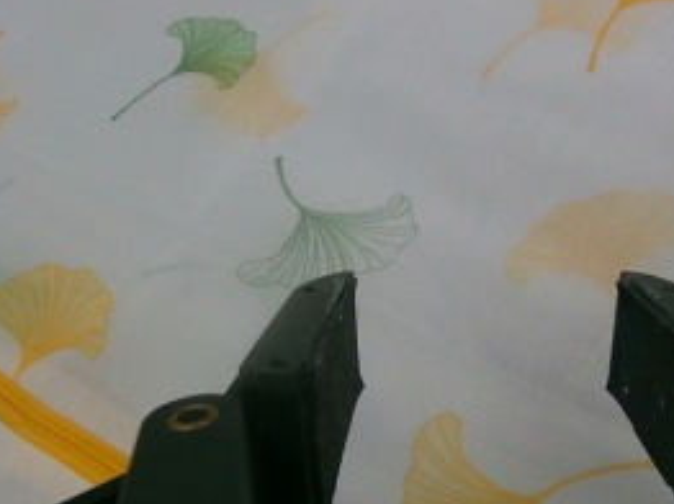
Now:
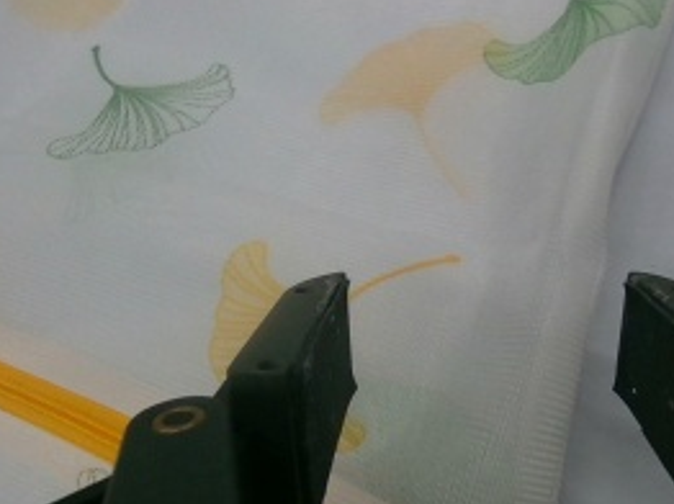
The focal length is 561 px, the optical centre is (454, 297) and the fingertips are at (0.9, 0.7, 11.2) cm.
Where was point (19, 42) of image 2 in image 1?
[205, 143]
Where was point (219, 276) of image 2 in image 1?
[409, 446]
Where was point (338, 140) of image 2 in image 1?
[526, 302]
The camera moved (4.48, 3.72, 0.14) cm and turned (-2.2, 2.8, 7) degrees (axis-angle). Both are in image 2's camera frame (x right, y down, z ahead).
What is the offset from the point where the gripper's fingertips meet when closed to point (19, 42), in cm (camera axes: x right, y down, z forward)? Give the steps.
Match in image 1: (205, 143)
Lens distortion: small
With the camera's turn undone = (205, 143) rotated by (2.2, -2.8, -7) degrees = (150, 150)
Shift in x = 150 − 19 = 131 px
Pixels from centre = 150 − 454 = -304 px
Depth = (focal length × move right − pixels from centre × move ahead) / shift = (561 × 4.48 − (-304) × 0.14) / 131 = (2513.28 − (-42.56)) / 131 = 2555.84 / 131 = 19.5 cm
Right of the camera ≈ -15.3 cm
Down from the camera ≈ -9.0 cm
From the fingertips = (right, down, depth) − fingertips = (-15.3, -9.0, 19.5) − (0.9, 0.7, 11.2) = (-16.2, -9.7, 8.3) cm
Is that point where the fingertips would close? no
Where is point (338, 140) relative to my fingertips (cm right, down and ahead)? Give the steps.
Match in image 1: (526, 302)
Lens distortion: small
With the camera's turn undone = (526, 302) rotated by (2.2, -2.8, -7) degrees = (497, 273)
Shift in x = 497 − 338 = 159 px
Pixels from centre = 497 − 454 = 43 px
Depth = (focal length × move right − pixels from centre × move ahead) / shift = (561 × 4.48 − 43 × 0.14) / 159 = (2513.28 − 6.02) / 159 = 2507.26 / 159 = 15.8 cm
Right of the camera = (x − centre x) × depth / focal length = (338 − 454) × 15.8 / 561 = -3.3 cm
Down from the camera = (y − centre y) × depth / focal length = (140 − 297) × 15.8 / 561 = -4.4 cm
From the fingertips = (right, down, depth) − fingertips = (-3.3, -4.4, 15.8) − (0.9, 0.7, 11.2) = (-4.2, -5.1, 4.6) cm
Is that point where the fingertips would close? no
